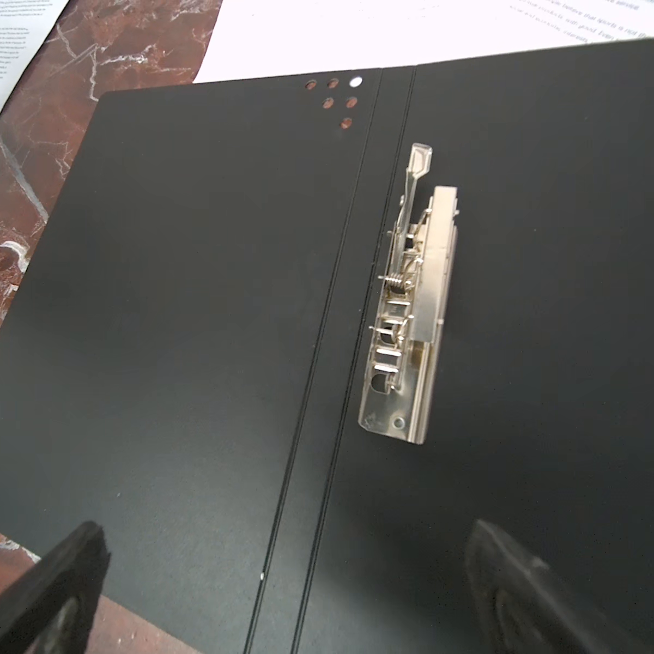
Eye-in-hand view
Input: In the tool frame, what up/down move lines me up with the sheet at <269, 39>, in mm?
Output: Move the gripper 144 mm up.
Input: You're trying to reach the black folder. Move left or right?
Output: My answer: left.
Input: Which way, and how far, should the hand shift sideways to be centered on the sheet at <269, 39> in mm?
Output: 6 mm left, more or less.
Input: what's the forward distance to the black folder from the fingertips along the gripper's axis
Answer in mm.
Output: Looks like 101 mm.
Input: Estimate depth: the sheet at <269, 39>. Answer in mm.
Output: 271 mm or so.
